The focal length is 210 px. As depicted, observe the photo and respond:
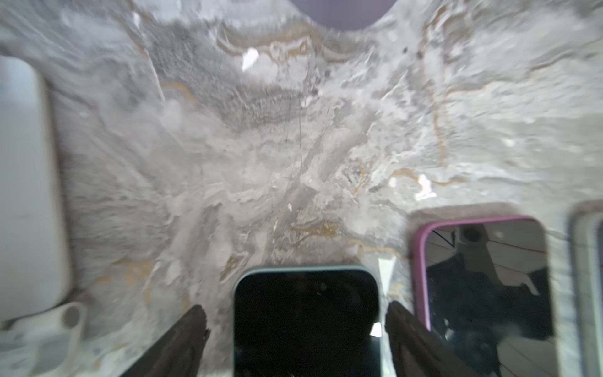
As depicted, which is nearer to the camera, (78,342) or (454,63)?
(78,342)

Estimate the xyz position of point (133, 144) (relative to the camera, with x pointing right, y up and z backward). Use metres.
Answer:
(-0.083, 0.024, -0.108)

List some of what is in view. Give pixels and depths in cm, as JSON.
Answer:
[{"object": "phone", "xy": [306, 329], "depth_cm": 10.2}]

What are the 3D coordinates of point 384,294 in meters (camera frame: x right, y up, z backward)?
(0.048, -0.050, -0.113)

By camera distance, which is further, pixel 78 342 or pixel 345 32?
pixel 345 32

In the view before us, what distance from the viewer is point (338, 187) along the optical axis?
0.378 feet

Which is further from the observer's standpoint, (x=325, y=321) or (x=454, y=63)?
(x=454, y=63)

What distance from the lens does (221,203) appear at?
4.33 inches

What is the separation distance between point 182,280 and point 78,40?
5.03 inches

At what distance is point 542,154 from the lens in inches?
4.98

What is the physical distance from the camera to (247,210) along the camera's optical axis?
111 mm

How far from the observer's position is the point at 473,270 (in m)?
0.108

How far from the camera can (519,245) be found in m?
0.111

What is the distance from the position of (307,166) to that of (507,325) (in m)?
0.128

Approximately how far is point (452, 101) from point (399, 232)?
7.9cm

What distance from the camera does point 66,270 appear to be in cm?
9.8

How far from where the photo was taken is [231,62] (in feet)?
0.377

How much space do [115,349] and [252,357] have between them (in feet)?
0.218
